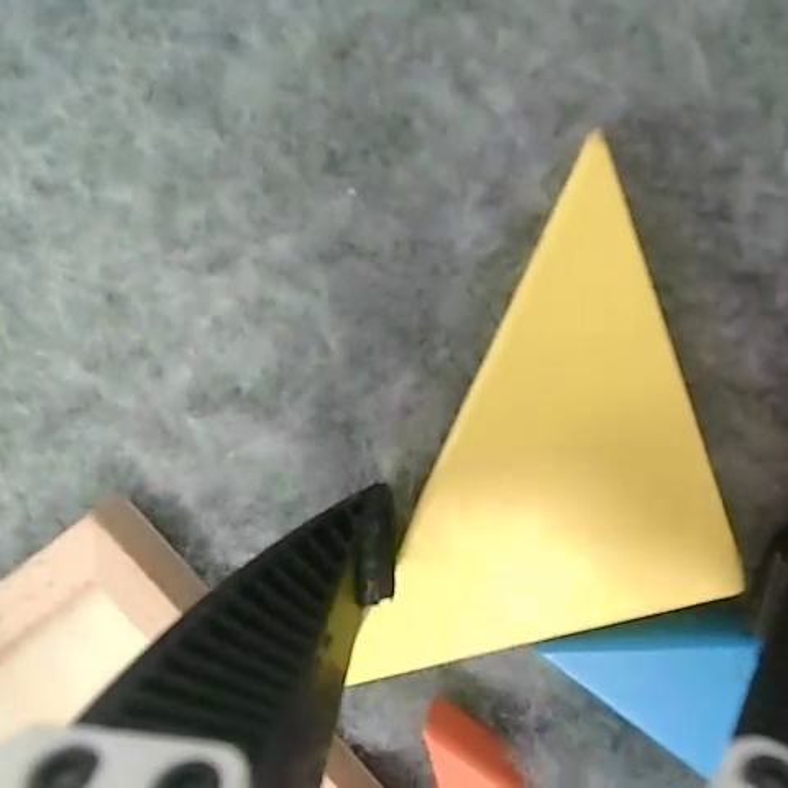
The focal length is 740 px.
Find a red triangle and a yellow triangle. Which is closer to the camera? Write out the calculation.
Red triangle: at (468, 754), depth ≈ 13.0 cm
Yellow triangle: at (570, 516), depth ≈ 10.9 cm
Depths: 10.9 < 13.0
Closer: yellow triangle
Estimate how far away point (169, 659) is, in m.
0.09
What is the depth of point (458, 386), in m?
0.11
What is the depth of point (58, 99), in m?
0.11
